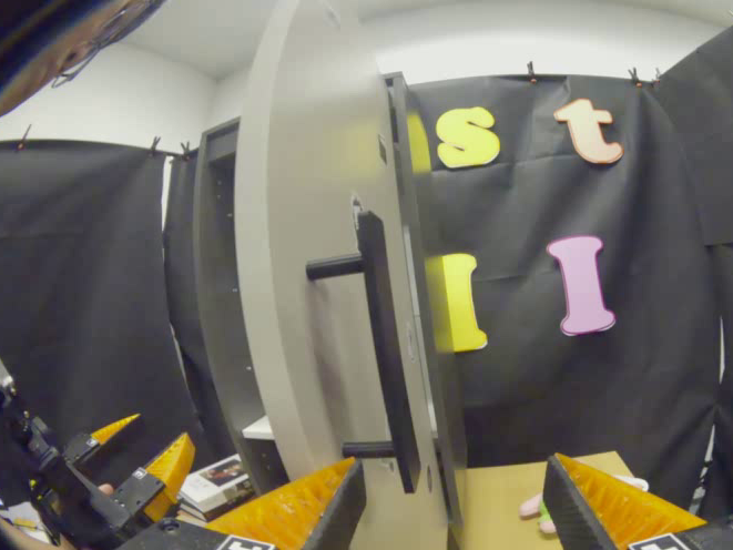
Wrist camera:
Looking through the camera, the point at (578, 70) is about 102.7 cm away.
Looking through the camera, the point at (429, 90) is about 120.7 cm away.
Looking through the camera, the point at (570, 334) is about 89.7 cm away.
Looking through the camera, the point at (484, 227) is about 105.5 cm away.
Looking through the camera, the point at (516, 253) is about 100.5 cm away.
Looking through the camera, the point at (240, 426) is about 57.7 cm away.
